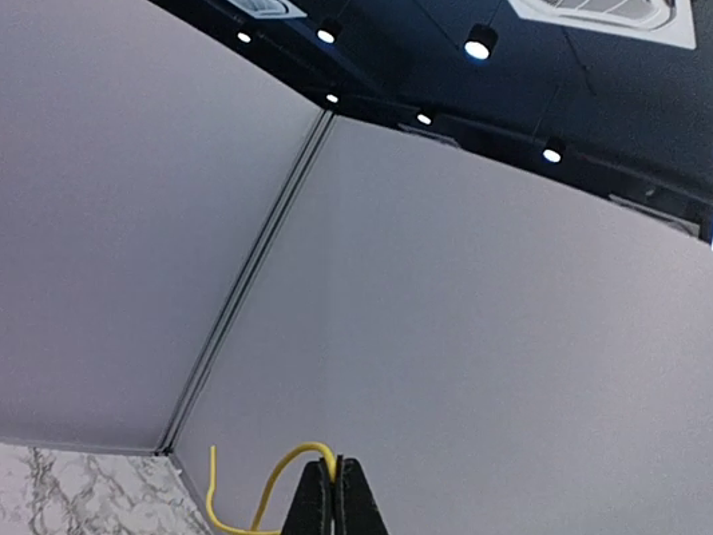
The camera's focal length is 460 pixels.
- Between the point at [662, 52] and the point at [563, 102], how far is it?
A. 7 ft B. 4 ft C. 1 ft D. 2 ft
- B.
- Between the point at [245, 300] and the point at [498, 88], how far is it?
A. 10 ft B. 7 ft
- A.
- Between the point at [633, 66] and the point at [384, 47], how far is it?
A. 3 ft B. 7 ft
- B.
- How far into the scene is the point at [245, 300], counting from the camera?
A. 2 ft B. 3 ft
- B.
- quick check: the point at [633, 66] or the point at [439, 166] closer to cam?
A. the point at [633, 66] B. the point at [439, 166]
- B.
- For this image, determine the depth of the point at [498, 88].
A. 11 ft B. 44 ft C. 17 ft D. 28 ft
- A.
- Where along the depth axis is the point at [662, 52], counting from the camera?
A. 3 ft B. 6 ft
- B.
